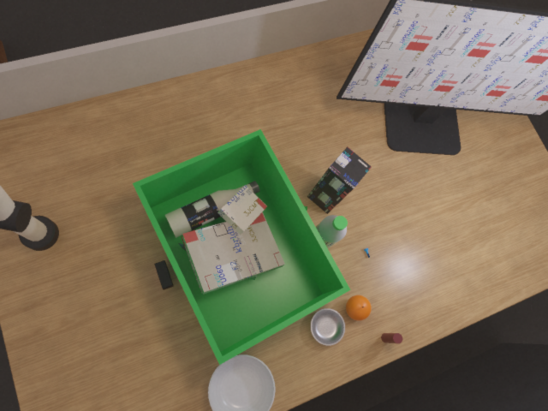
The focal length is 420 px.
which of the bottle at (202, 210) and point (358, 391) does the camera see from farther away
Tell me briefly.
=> Point (358, 391), I'd say.
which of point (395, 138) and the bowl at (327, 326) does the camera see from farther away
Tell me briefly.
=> Point (395, 138), I'd say.
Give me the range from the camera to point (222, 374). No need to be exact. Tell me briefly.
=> I'd say 94 cm.
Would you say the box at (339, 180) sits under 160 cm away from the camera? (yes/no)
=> Yes.
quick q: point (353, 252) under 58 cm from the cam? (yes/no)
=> No.
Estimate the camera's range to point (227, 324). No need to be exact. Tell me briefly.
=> Close to 98 cm.
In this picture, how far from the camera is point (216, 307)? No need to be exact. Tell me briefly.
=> I'd say 99 cm.
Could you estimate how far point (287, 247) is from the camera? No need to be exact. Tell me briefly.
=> 105 cm, roughly.
